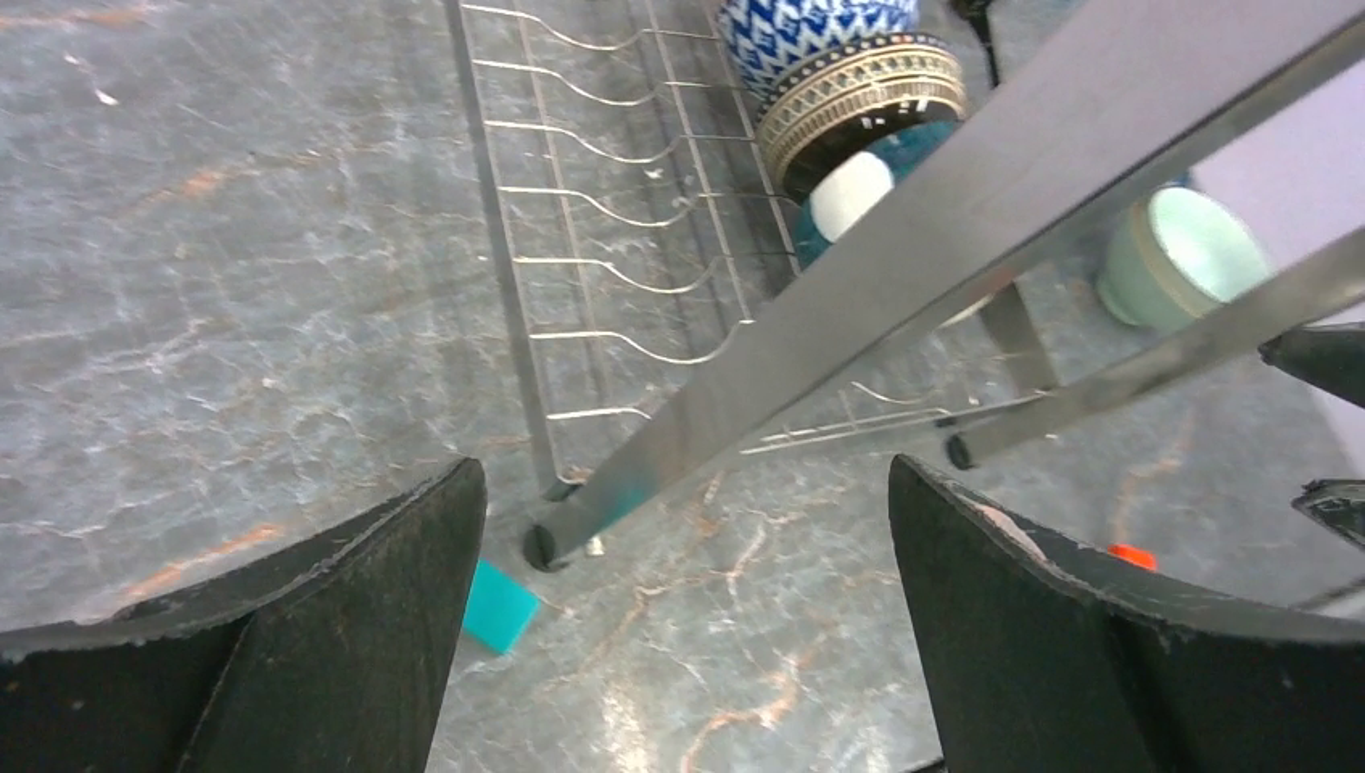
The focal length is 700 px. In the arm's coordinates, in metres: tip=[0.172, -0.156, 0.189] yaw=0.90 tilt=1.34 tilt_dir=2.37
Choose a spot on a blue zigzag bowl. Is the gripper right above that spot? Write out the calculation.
Blue zigzag bowl: at (775, 31)
Where the gripper would land: (533, 588)
Offset right in the picture ≈ 0.085 m
Offset up in the picture ≈ 0.277 m
Picture right, in the arm's axes = (cos(yaw), sin(yaw)) = (cos(0.90), sin(0.90)) = (0.622, 0.783)
Picture up, in the arm's axes = (-sin(yaw), cos(yaw)) = (-0.783, 0.622)
Move = offset right × picture right + offset up × picture up = 0.085 × (0.622, 0.783) + 0.277 × (-0.783, 0.622) = (-0.164, 0.239) m
New position = tip + move = (0.172, -0.156) + (-0.164, 0.239) = (0.008, 0.083) m
Length of the move = √((-0.164)² + 0.239²) = 0.290 m
Lined up (within 0.02 m)? 0.290 ≥ 0.02, so no
